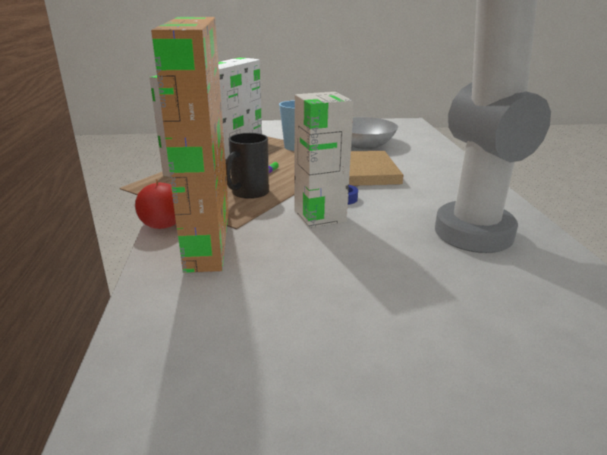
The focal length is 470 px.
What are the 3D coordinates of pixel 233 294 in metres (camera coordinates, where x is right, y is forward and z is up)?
(-0.089, 0.591, -0.085)

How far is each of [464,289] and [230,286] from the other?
0.306m

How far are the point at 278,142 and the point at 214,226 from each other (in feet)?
1.925

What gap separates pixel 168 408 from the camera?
43.2 cm

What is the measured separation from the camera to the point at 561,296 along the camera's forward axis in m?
0.596

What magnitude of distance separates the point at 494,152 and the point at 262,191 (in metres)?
0.402

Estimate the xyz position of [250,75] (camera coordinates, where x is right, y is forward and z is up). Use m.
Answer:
(-0.119, 1.034, 0.338)

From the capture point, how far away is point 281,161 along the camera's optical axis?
1.020m

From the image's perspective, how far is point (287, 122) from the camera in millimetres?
1053

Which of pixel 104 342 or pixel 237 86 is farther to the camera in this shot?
pixel 237 86

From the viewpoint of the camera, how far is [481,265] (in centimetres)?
65.8

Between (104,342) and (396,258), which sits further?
(396,258)

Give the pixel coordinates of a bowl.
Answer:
(372,128)

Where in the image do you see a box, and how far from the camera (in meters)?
[322, 157], 0.703 meters

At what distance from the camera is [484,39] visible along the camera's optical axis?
0.582 metres

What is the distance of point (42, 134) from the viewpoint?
1.110 metres

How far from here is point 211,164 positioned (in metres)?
0.560

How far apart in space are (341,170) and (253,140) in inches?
8.57

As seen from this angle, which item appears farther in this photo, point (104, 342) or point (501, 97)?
point (501, 97)
